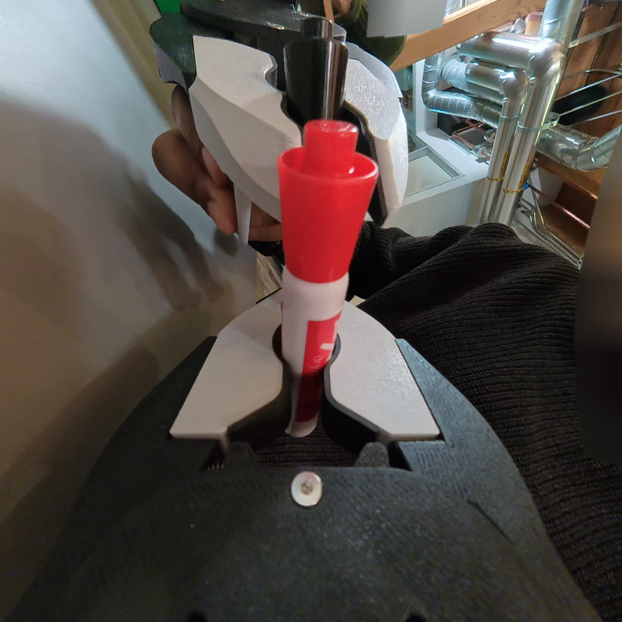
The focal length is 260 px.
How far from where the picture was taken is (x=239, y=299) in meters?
0.23

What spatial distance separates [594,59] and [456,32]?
1.27 meters

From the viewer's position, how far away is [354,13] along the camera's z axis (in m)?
1.09

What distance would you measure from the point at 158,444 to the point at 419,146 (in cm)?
475.0

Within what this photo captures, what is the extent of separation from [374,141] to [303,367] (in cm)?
6.9

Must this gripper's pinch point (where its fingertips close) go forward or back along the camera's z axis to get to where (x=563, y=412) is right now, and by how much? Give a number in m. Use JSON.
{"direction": "forward", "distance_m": 0.057}

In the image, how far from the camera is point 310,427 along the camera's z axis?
0.11 meters

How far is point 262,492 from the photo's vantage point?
4.9 centimetres

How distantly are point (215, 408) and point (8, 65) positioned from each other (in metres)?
0.14

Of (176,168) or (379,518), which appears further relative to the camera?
(176,168)

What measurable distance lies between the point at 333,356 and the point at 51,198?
0.381 feet

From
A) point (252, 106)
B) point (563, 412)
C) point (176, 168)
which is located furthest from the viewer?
point (563, 412)

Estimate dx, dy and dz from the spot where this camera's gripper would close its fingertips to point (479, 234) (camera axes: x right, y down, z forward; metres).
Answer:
(0.199, -0.080, 0.160)

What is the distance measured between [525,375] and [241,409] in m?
0.25

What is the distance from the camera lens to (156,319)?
0.13 meters

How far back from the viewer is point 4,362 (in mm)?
70

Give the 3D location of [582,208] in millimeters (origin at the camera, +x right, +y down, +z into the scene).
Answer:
(2713, -1024, 2607)

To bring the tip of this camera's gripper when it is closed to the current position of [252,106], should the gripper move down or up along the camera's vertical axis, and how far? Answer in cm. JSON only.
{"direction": "up", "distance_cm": 4.7}

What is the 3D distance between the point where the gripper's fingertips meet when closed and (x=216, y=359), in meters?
0.07

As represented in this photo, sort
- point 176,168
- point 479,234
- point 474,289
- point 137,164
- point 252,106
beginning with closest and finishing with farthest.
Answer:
1. point 252,106
2. point 176,168
3. point 137,164
4. point 474,289
5. point 479,234

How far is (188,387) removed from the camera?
0.246ft

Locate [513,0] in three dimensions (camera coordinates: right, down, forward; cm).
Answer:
(153.4, -235.4, 197.9)

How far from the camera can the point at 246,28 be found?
104 mm

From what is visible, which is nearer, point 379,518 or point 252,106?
point 379,518

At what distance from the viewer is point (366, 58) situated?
12.1 centimetres

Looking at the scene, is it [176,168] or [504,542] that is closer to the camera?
[504,542]

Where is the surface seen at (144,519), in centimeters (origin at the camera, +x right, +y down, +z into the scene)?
(-2.9, 3.7, 4.6)
